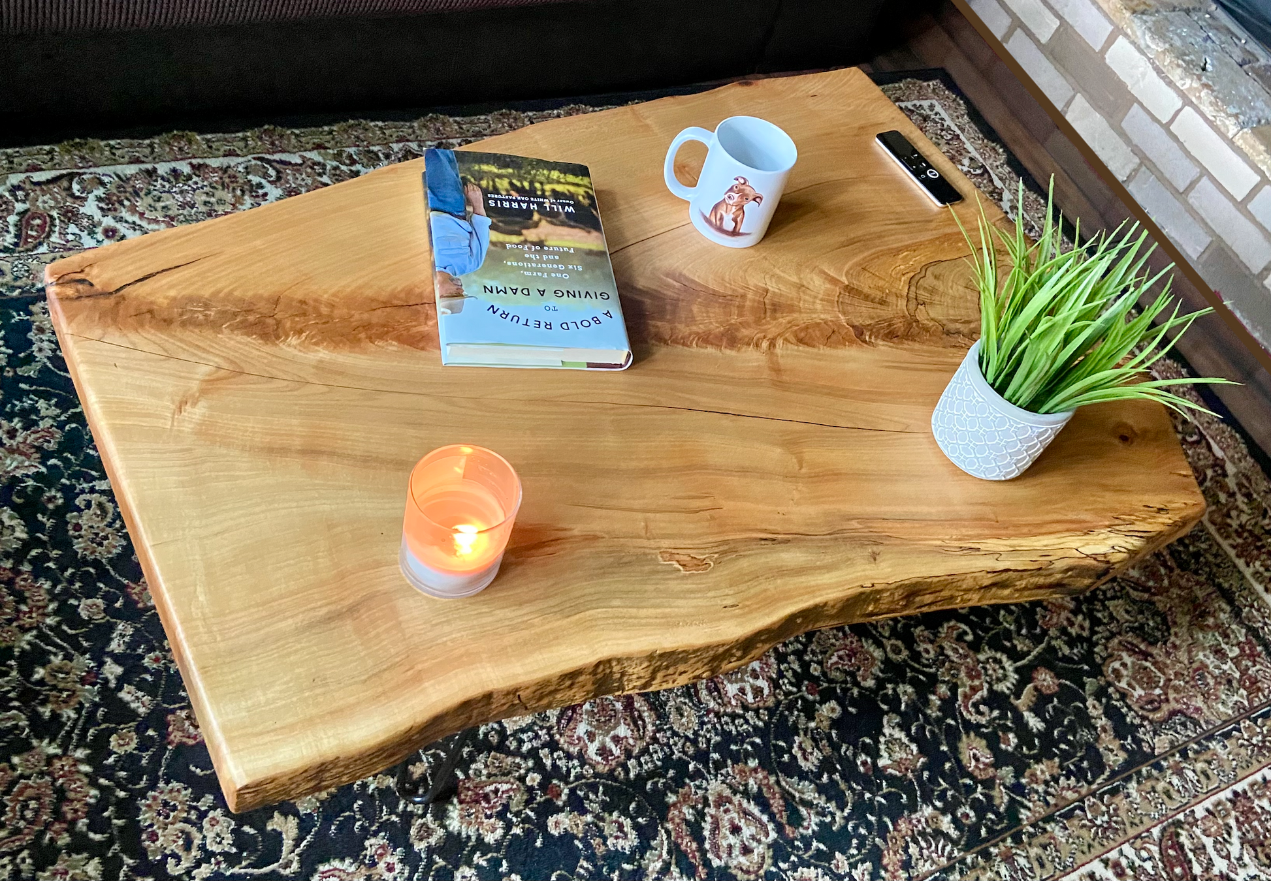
Prompt: Which has the lower depth value, the glass candle holder @ (458, 519) or the hardcover book @ (520, 263)? Return JSON.
Response: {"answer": "glass candle holder"}

Prompt: Depth reading at the black remote control @ (919, 168), in inches? Return JSON.
Response: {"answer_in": 51.4}

Prompt: Where along the depth axis is the white ceramic planter @ (989, 425), counting from the camera, in inches? Return JSON.
Response: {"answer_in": 41.8}

Prompt: What's the distance to the white ceramic mug @ (735, 178) from the camera position, in inches? Return JSON.
Response: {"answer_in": 44.8}

Prompt: please estimate depth for the spot at (518, 441)
[inches] Return JSON.
Response: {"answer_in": 39.8}

Prompt: Kindly provide the distance between the hardcover book @ (520, 263) and the spot at (1254, 620). [inches] Return JSON.
Response: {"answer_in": 36.9}

